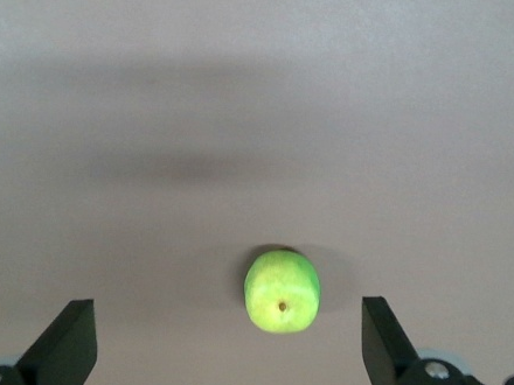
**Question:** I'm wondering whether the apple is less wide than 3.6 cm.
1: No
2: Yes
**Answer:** 1

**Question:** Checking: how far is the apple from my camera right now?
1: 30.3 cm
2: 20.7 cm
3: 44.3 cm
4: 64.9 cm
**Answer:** 3

